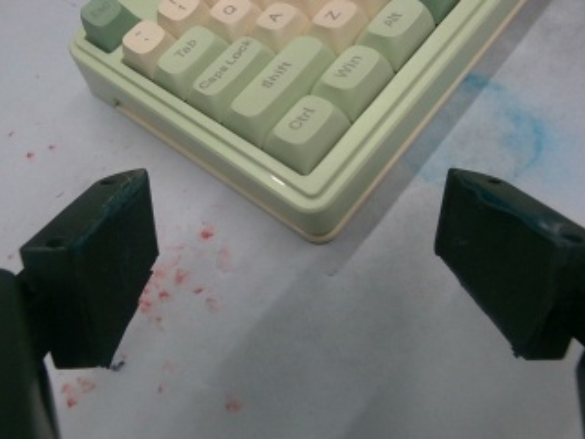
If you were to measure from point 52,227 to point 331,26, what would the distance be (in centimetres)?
10.5

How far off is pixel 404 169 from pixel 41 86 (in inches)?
7.68

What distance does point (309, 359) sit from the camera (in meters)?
0.12

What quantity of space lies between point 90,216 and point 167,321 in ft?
0.21

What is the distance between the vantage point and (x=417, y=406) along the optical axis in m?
0.10

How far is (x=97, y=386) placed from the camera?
126 mm

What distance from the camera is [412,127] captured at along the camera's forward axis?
13.3cm

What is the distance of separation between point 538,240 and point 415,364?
0.169ft

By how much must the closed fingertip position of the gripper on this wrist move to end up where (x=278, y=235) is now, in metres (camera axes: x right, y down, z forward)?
(-0.005, 0.010, 0.029)

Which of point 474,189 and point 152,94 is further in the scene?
point 152,94

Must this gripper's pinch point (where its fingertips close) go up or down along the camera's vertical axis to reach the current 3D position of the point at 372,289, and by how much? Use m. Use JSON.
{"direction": "down", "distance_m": 0.026}

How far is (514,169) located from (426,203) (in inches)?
1.16

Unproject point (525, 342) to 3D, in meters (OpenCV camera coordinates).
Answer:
(0.046, 0.024, 0.079)

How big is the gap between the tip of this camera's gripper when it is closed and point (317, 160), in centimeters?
1.9

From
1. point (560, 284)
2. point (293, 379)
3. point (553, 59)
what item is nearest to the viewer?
point (560, 284)

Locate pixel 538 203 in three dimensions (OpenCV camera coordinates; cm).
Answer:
(5.1, -0.3, 8.4)

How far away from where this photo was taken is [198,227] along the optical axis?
14.5cm

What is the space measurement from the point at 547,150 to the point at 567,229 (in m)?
0.07

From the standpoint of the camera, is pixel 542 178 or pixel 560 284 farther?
pixel 542 178

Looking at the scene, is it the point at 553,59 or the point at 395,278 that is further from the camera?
the point at 553,59

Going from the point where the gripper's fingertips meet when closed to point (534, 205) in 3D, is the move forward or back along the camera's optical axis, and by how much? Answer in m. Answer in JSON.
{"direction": "back", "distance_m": 0.025}

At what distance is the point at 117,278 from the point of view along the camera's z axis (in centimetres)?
8.2

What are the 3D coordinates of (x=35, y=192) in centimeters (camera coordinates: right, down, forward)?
(-11.5, -1.2, 17.2)

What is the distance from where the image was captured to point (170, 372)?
0.405 feet

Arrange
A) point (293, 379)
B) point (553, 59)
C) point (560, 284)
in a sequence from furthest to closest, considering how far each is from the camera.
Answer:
point (553, 59) > point (293, 379) > point (560, 284)

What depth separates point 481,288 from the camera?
0.09m

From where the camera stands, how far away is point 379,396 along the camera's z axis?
108mm
